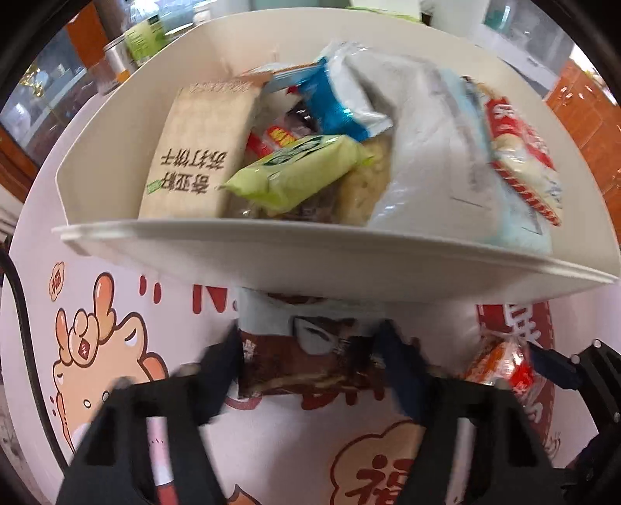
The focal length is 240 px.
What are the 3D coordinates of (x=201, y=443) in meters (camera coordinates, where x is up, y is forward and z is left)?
(-0.046, 0.044, 0.028)

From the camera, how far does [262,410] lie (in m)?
0.11

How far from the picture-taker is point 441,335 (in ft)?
0.39

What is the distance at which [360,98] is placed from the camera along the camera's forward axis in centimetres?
10.8

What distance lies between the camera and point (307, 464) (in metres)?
0.10

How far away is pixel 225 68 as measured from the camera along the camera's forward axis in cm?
17.8

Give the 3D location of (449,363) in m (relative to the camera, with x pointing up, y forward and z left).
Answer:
(-0.058, 0.114, -0.082)

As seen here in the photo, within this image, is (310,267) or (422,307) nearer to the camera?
(310,267)

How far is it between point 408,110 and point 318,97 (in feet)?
0.21

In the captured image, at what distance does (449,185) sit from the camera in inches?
2.71

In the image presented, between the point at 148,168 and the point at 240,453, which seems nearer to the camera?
the point at 240,453

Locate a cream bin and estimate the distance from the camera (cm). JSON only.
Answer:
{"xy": [310, 256], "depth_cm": 5.7}

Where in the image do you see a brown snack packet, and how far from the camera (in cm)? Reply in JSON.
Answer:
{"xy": [306, 357], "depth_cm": 11.3}

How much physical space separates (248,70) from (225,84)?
0.13 meters

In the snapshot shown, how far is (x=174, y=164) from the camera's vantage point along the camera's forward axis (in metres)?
0.11

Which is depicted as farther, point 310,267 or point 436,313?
point 436,313

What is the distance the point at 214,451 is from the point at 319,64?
0.25 meters

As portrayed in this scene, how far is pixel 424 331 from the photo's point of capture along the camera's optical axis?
0.12 m

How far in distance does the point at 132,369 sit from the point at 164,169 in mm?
126
